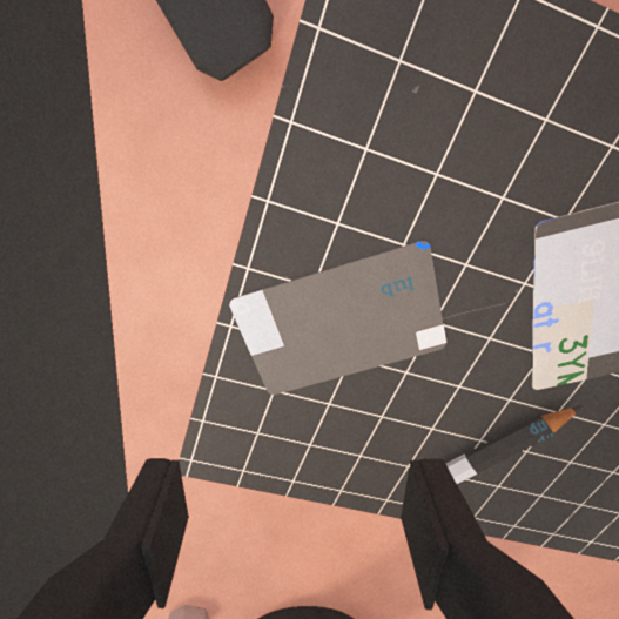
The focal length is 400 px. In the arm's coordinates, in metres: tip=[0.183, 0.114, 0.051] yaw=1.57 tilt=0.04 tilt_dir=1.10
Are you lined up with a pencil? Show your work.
Pencil: pixel (509, 444)
Going straight down, the gripper lands at: (288, 341)
Offset right in the image ≈ 0.111 m
Offset up in the image ≈ -0.059 m
Image right, in the arm's axes = (cos(yaw), sin(yaw)) = (cos(1.57), sin(1.57)) = (0.001, 1.000)
Image up, in the arm's axes = (-sin(yaw), cos(yaw)) = (-1.000, 0.001)
Move = offset right × image right + offset up × image up = 0.111 × (0.001, 1.000) + (-0.059) × (-1.000, 0.001) = (0.059, 0.111) m
Goal = tip + move = (0.183, 0.114) + (0.059, 0.111) = (0.242, 0.225) m
Length of the move = √(0.059² + 0.111²) = 0.126 m
Lined up (within 0.02 m)? 0.126 ≥ 0.02, so no
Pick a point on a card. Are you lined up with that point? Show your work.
Card: pixel (343, 318)
Going straight down, the gripper lands at: (288, 341)
Offset right in the image ≈ 0.024 m
Offset up in the image ≈ 0.011 m
Image right, in the arm's axes = (cos(yaw), sin(yaw)) = (cos(1.57), sin(1.57)) = (0.001, 1.000)
Image up, in the arm's axes = (-sin(yaw), cos(yaw)) = (-1.000, 0.001)
Move = offset right × image right + offset up × image up = 0.024 × (0.001, 1.000) + 0.011 × (-1.000, 0.001) = (-0.011, 0.024) m
Goal = tip + move = (0.183, 0.114) + (-0.011, 0.024) = (0.172, 0.138) m
Length of the move = √((-0.011)² + 0.024²) = 0.026 m
Lined up (within 0.02 m)? 0.026 ≥ 0.02, so no
